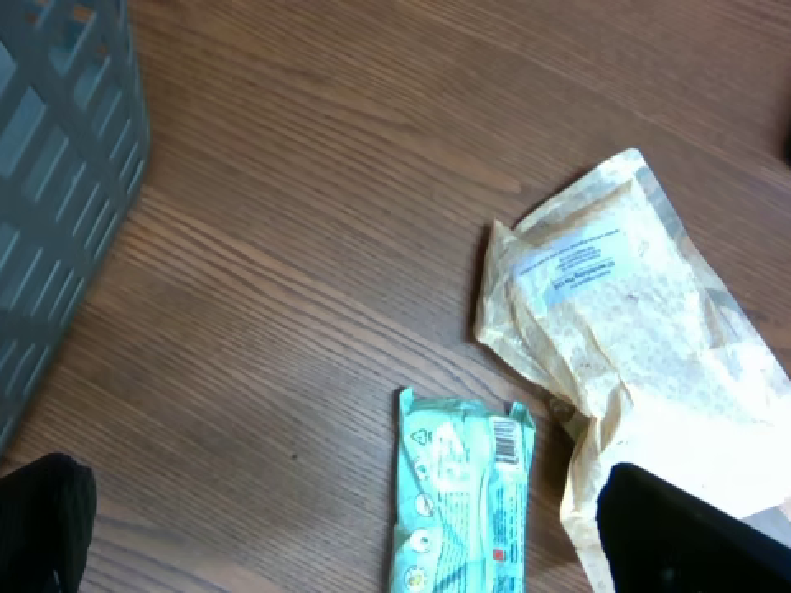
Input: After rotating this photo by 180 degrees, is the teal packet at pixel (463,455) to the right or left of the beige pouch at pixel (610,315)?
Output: right
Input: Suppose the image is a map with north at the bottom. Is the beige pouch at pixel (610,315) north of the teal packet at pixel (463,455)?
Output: no
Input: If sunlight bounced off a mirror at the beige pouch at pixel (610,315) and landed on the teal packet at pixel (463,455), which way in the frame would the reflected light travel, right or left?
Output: left
